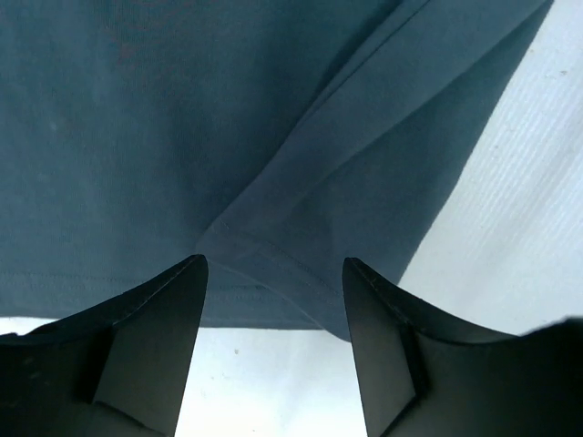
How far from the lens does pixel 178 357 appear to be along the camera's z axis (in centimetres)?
11.5

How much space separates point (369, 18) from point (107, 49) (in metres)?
0.100

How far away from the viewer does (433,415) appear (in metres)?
0.069

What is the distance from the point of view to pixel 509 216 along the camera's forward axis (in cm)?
17.4

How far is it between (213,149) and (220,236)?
0.137ft

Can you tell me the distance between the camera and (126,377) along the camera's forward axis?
76mm

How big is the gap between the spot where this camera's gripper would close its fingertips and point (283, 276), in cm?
3.5

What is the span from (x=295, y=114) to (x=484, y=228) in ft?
0.362

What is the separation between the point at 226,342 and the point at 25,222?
4.67 inches

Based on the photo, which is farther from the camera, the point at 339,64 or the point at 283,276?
the point at 283,276

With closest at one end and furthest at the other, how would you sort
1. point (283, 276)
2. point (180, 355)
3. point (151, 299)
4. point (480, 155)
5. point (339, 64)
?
point (151, 299) < point (180, 355) < point (339, 64) < point (480, 155) < point (283, 276)

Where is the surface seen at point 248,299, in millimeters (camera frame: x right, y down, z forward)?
(-21, 40, 189)

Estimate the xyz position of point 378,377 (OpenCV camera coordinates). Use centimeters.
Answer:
(2.5, 4.3, 9.9)

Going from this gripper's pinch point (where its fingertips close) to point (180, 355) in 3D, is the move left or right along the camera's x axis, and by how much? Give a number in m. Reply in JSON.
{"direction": "left", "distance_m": 0.030}

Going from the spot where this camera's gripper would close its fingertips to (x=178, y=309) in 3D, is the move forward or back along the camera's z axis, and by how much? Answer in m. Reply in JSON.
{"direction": "back", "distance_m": 0.036}

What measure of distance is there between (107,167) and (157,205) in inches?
1.05

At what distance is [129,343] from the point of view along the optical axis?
78 mm

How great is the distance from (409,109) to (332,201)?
0.166 ft

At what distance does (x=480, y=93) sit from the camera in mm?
145

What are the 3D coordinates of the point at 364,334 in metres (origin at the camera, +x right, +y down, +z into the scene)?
(0.025, 0.036, 0.115)

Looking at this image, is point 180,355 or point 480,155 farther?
point 480,155

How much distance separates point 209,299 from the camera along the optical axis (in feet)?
0.616

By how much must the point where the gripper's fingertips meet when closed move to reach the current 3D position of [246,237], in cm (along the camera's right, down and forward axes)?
(-1.4, -1.1, 2.1)

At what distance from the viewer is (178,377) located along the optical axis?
11.5 centimetres

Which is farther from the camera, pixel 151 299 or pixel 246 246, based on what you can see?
pixel 246 246

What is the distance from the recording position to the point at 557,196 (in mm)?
170

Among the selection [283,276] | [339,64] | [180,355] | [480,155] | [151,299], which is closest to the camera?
[151,299]
